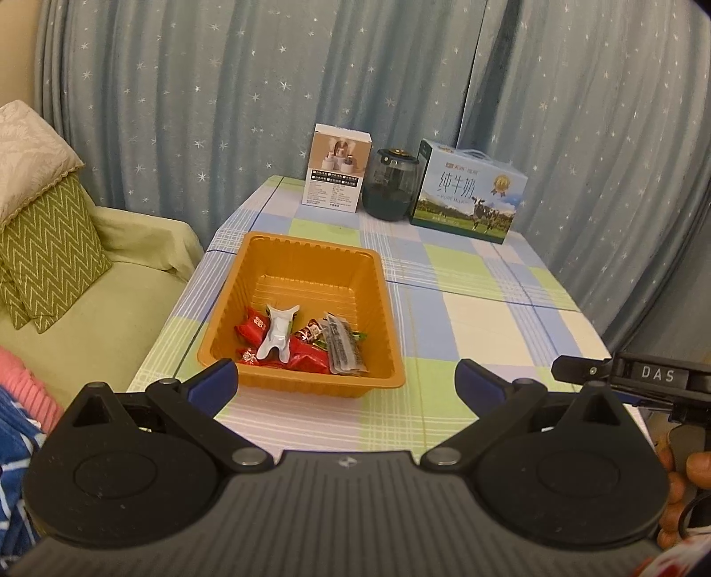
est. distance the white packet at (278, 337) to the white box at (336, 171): 48.1 cm.
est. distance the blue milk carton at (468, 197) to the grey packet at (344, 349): 57.4 cm.
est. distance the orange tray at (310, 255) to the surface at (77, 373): 68.0 cm.
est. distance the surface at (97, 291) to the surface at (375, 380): 96.1 cm.
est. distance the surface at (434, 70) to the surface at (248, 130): 57.1 cm.
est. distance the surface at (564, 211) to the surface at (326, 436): 110.4 cm.
